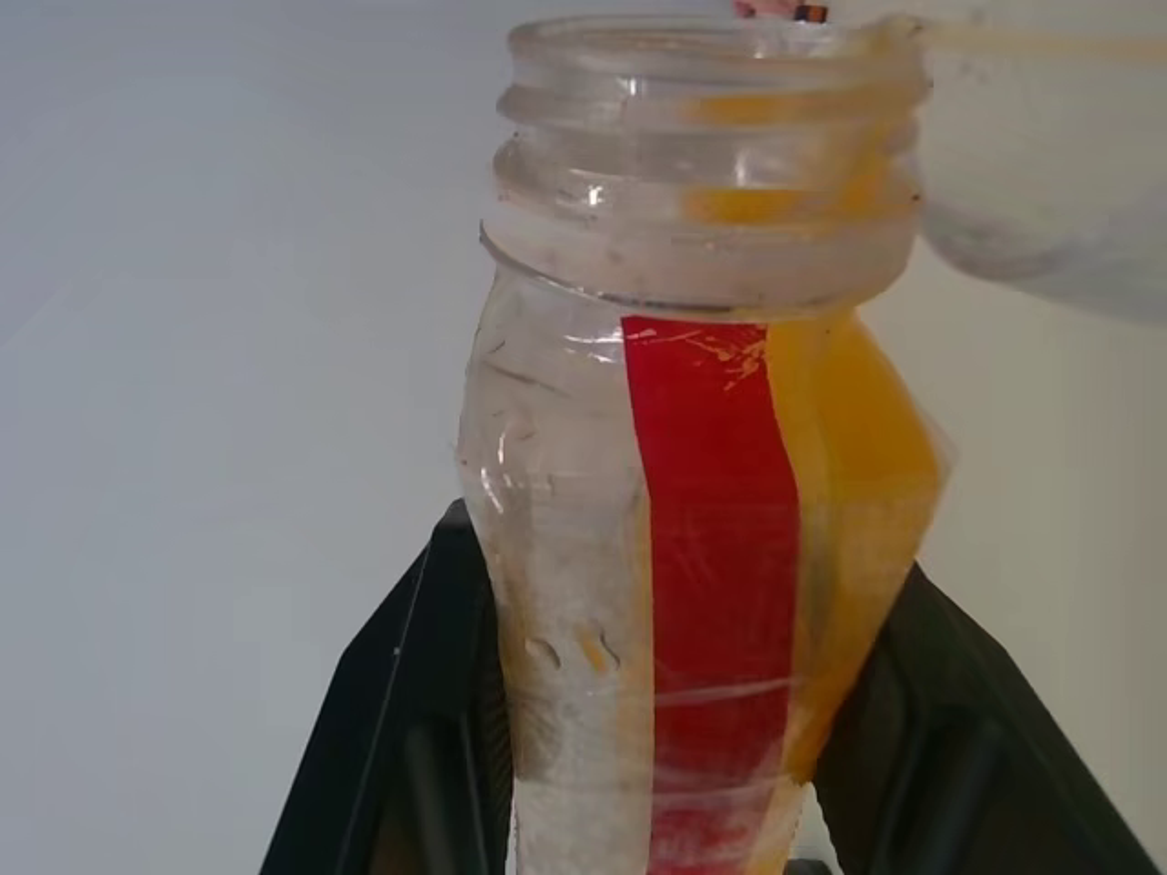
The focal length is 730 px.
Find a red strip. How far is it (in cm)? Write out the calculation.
Pixel: (719, 474)
Edge pixels: (653, 597), (795, 590)
Size in the image = sqrt((795 - 653)^2 + (597 - 590)^2) = 142 px
Real size ≈ 1.2 cm
Distance from the camera = focal length * real size / size in the image = 730 * 1.2 / 142 = 6.2 cm
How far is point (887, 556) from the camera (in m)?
0.061
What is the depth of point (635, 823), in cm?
7.6
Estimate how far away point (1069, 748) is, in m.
0.062
